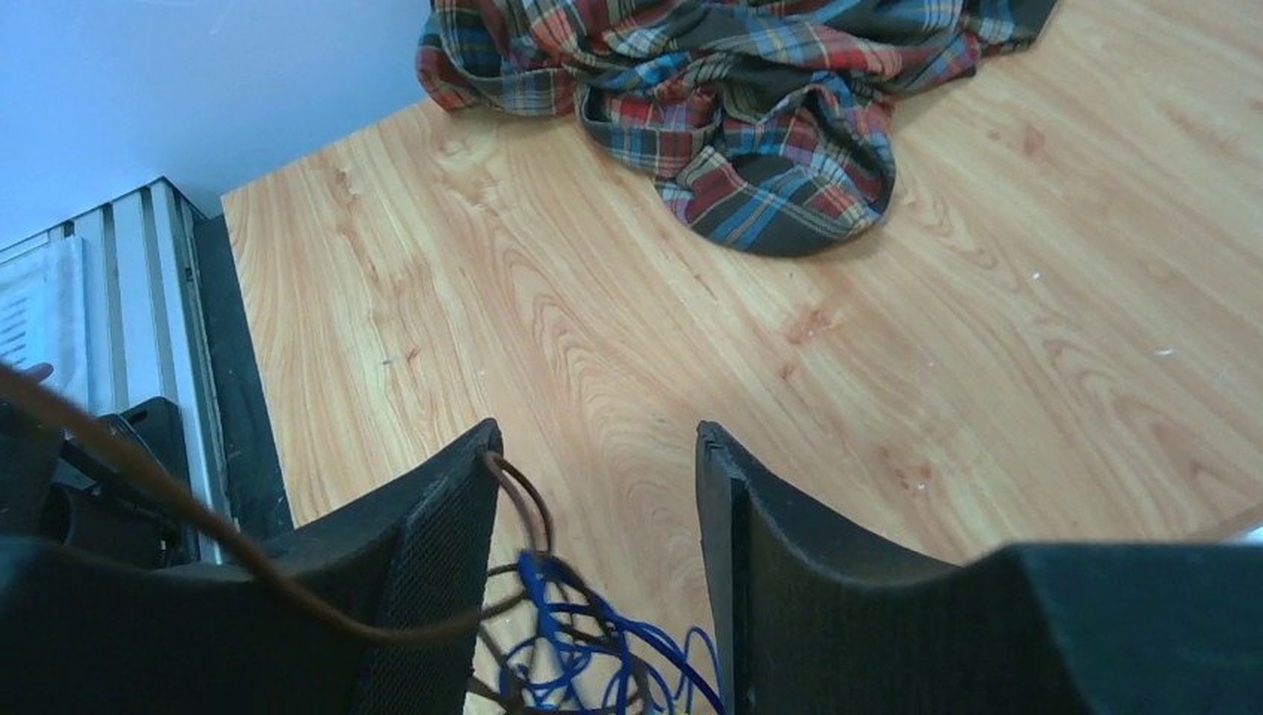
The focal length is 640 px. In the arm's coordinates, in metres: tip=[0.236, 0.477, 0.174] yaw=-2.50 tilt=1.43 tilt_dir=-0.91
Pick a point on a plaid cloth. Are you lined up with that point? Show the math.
Plaid cloth: pixel (735, 96)
Where the gripper would land, going straight down: (665, 587)
Offset right in the image ≈ 0.053 m
Offset up in the image ≈ 0.263 m
Image right, in the arm's axes = (cos(yaw), sin(yaw)) = (cos(-2.50), sin(-2.50)) = (-0.801, -0.598)
Image up, in the arm's axes = (-sin(yaw), cos(yaw)) = (0.598, -0.801)
Move = offset right × image right + offset up × image up = 0.053 × (-0.801, -0.598) + 0.263 × (0.598, -0.801) = (0.115, -0.242) m
New position = tip + move = (0.236, 0.477) + (0.115, -0.242) = (0.351, 0.235) m
Distance to move = √(0.115² + (-0.242)²) = 0.268 m
Lined up (within 0.02 m)? 0.268 ≥ 0.02, so no
